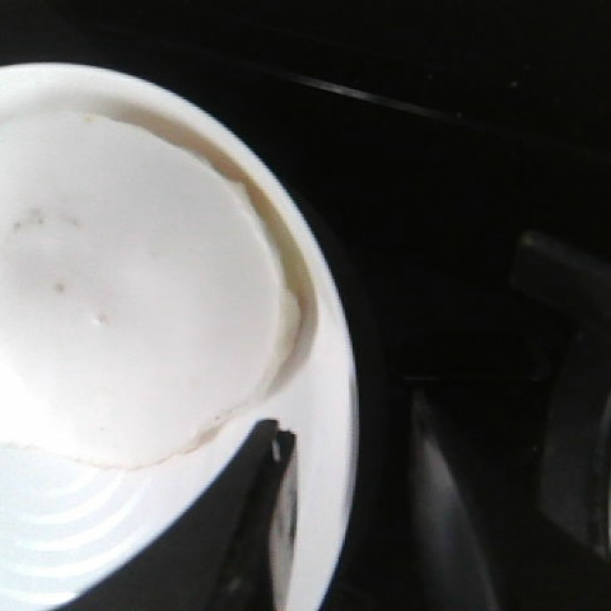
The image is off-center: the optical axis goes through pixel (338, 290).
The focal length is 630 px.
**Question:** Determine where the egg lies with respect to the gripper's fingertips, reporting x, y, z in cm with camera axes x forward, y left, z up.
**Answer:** (4.8, 6.1, 2.6)

